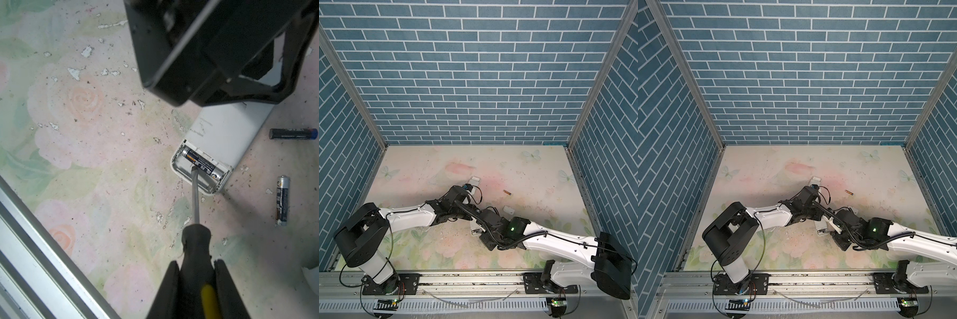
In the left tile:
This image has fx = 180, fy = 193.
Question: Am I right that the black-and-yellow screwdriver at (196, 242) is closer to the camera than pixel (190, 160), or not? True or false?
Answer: true

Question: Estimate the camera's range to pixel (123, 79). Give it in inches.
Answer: about 7.8 inches

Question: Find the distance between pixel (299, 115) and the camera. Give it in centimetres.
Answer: about 15.7 centimetres

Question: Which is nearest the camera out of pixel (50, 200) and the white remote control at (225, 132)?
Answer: the white remote control at (225, 132)

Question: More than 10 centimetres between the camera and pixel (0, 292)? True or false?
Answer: true

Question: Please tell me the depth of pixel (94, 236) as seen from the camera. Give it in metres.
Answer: about 0.192 metres

